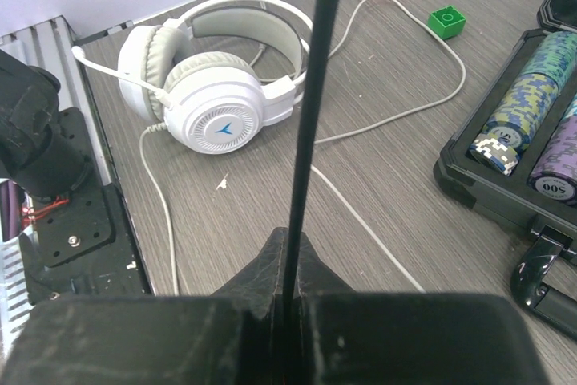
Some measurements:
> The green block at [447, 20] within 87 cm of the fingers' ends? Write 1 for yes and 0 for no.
1
